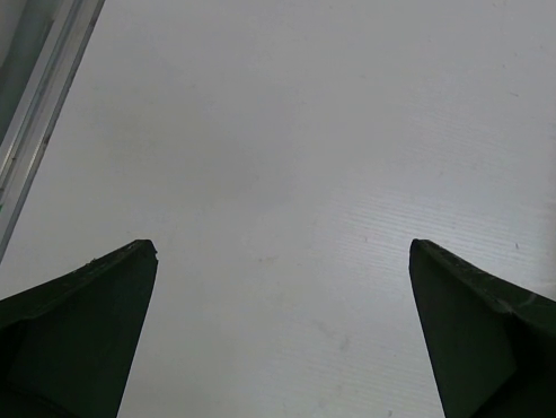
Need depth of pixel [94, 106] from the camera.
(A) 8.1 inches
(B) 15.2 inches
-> B
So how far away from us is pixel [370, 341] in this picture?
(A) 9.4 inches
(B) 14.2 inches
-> B
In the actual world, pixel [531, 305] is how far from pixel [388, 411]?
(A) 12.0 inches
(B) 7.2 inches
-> A
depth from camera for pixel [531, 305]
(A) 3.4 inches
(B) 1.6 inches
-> A
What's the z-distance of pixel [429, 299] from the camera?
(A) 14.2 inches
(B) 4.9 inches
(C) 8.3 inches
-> B
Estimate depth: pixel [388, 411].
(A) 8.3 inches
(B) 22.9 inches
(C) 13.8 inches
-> C
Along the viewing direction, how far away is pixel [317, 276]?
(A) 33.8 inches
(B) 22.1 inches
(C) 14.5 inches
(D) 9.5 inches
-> C
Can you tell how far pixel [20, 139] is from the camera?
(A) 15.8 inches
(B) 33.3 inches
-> A
